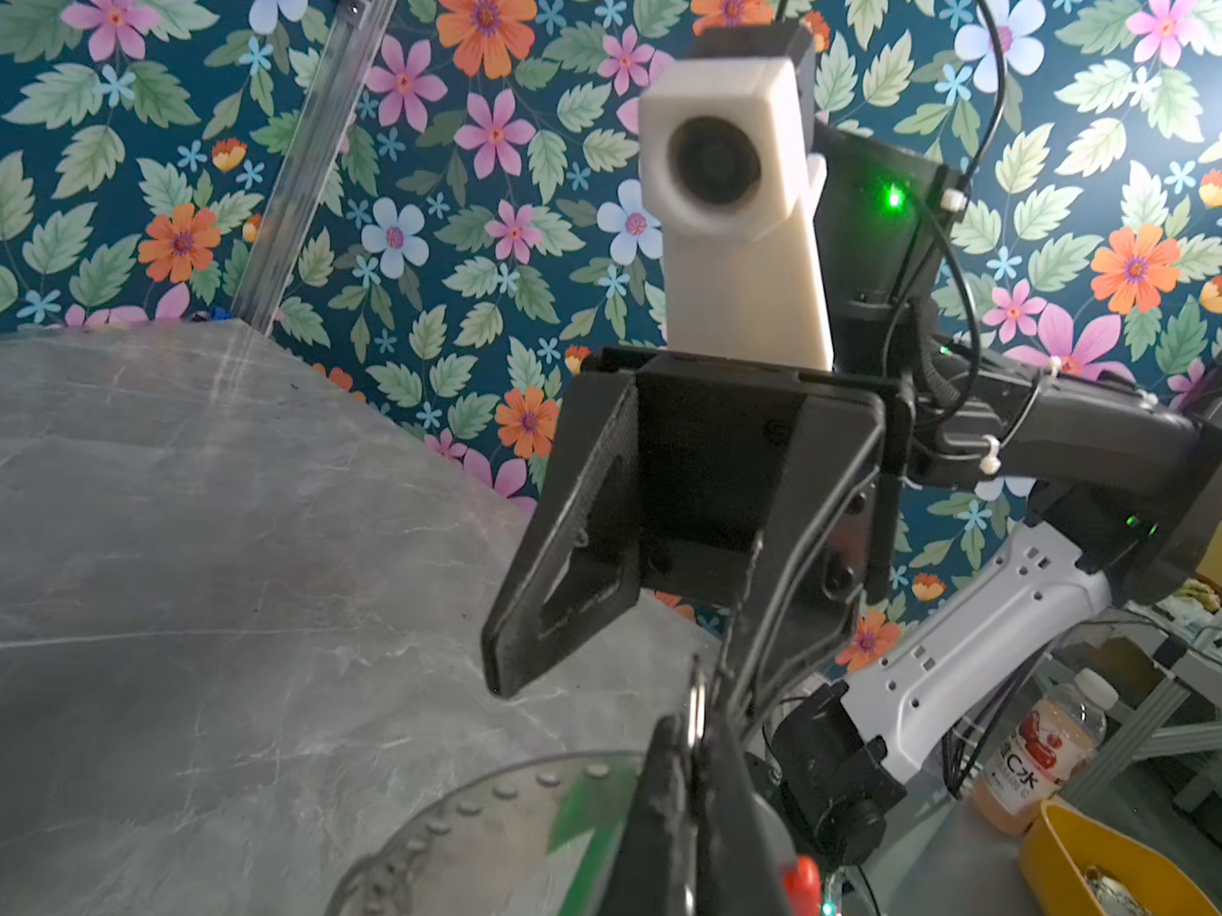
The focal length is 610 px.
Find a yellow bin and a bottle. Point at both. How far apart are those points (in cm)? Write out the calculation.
Yellow bin: at (1177, 896), depth ≈ 69.3 cm
Bottle: at (1062, 730), depth ≈ 66.5 cm
Difference in the image plane ≈ 24.3 cm
Depth difference = 69.3 - 66.5 = 2.8 cm
Straight-line distance = √(difference in the image plane² + depth difference²) = √(24.3² + 2.8²) = 24.5 cm
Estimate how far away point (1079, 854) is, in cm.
69.4
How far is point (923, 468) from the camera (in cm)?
26.5
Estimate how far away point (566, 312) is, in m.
0.741
